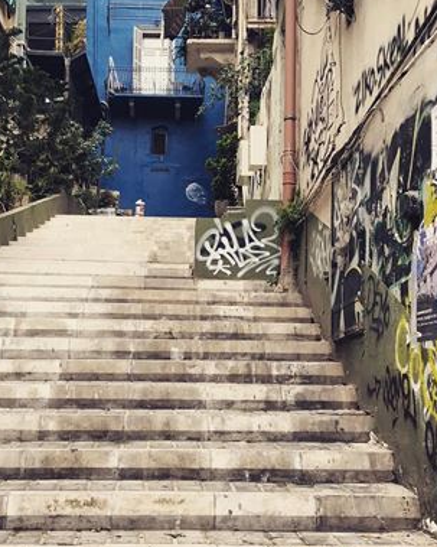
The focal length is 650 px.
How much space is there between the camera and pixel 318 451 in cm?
493

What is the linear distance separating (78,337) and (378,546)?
394 centimetres

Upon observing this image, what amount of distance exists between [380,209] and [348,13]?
2.53 m

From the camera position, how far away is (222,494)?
4.30 metres

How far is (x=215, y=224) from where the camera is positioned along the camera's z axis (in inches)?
356

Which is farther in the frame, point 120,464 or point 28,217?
point 28,217

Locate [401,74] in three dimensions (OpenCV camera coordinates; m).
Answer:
(1.36, -1.47, 5.06)

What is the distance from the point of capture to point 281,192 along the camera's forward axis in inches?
385

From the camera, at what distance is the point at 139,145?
2663 centimetres

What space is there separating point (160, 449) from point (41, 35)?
3381 centimetres

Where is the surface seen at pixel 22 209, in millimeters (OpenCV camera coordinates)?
(-3823, -1223, 12649)

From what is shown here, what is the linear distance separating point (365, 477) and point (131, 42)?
25.9 m

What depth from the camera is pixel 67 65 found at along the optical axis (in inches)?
1036

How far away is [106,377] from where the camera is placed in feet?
20.0

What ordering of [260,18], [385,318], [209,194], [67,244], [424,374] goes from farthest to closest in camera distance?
1. [209,194]
2. [260,18]
3. [67,244]
4. [385,318]
5. [424,374]

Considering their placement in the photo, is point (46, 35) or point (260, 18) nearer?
point (260, 18)

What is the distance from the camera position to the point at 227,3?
2118 cm

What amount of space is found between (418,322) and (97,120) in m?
25.2

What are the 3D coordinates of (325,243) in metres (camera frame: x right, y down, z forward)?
(1.18, -0.32, 7.32)

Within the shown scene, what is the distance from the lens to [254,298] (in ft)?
26.5

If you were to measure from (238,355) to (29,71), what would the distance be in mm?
14364

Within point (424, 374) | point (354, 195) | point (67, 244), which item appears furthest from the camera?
point (67, 244)
